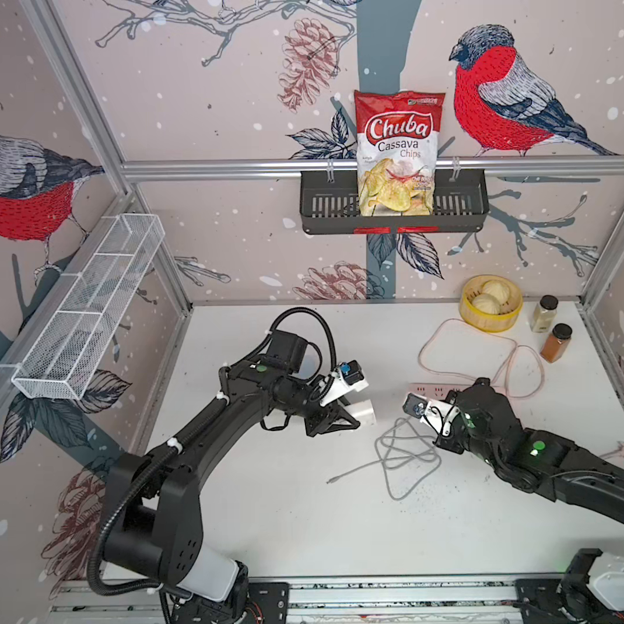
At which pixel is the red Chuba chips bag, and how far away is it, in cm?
(397, 132), 86.2 cm
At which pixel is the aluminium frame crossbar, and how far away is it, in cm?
(536, 168), 96.0 cm
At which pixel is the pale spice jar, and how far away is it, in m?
(542, 320), 1.118 m
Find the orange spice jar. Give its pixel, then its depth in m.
(555, 346), 1.042 m
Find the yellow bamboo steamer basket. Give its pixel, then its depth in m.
(491, 304), 1.128 m
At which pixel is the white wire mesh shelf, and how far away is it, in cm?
(63, 354), 72.1 cm
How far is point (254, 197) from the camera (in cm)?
105.1
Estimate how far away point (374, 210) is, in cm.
89.1
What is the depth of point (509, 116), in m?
0.906
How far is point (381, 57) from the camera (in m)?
0.823
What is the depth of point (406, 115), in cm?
85.6
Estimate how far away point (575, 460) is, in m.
0.549
